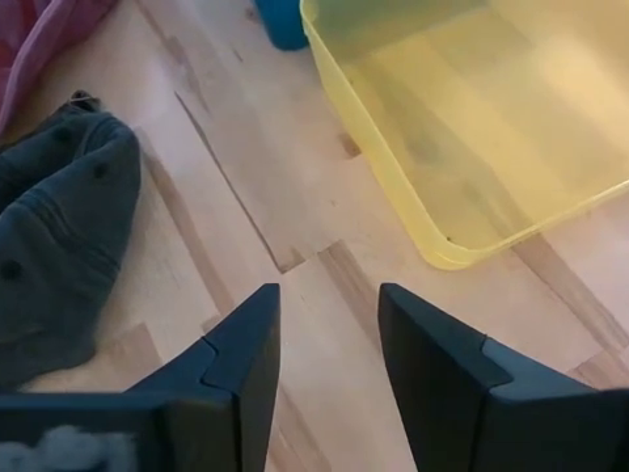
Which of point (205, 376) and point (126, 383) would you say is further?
point (126, 383)

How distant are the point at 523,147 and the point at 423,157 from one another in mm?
63

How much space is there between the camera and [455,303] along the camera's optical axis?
0.248 m

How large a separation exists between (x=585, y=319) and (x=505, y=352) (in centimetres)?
20.7

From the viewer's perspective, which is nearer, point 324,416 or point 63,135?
point 324,416

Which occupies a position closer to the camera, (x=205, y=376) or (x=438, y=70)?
(x=205, y=376)

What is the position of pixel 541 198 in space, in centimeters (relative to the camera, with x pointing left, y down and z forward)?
(-13.9, -2.3, 26.5)

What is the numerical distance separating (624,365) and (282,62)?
28.7 cm

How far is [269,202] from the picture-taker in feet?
0.919

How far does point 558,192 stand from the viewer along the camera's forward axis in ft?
0.870

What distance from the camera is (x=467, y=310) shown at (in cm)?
24.7

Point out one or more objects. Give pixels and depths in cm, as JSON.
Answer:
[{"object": "yellow bin", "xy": [510, 118], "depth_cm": 28.5}]

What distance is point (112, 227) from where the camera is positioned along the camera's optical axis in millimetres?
255

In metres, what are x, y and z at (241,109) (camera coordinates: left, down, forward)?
(0.053, -0.091, 0.307)

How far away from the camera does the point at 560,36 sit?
303 millimetres

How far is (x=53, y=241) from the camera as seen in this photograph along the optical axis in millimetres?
230

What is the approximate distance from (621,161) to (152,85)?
0.325 m

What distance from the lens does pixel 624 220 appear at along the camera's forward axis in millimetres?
255
